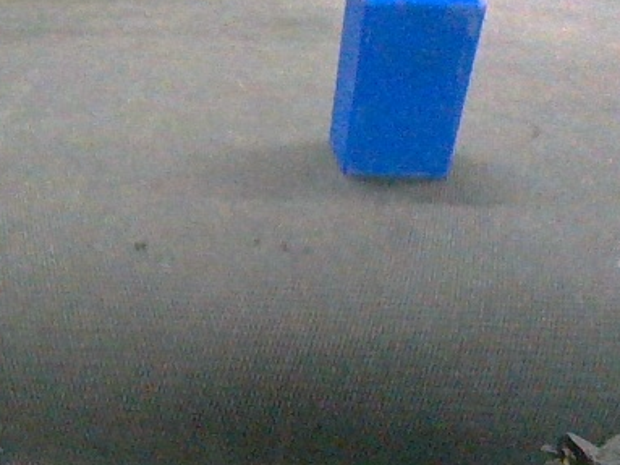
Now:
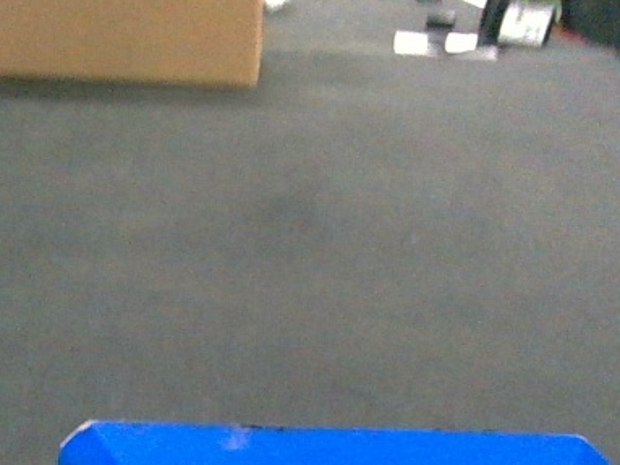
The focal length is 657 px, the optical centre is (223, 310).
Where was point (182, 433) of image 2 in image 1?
on the gripper
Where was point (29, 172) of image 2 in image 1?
[24, 4]
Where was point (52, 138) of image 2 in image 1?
out of view
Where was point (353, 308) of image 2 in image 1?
hidden
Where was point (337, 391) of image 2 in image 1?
hidden
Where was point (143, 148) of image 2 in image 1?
out of view
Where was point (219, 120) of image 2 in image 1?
out of view
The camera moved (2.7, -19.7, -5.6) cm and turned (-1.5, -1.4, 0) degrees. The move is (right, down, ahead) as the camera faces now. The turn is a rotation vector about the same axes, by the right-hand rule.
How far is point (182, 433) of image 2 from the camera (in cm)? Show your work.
In image 1: it moves with the camera, so can't triangulate
Estimated depth ≈ 7.1 cm
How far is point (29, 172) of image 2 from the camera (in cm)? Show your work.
In image 1: (24, 4)
Lens distortion: small
Corrected for the turn = (24, 4) rotated by (1.5, 1.4, 0) degrees = (39, -15)
Shift in y = -15 - 172 = -187 px
Pixels from centre = -15 - 310 = -325 px
Depth = (focal length · move down - pixels from centre · move ahead) / shift = (657 · (-19.7) - (-325) · (-5.6)) / (-187) = (-12942.9 - 1820) / (-187) = -14762.9 / (-187) = 78.9 cm
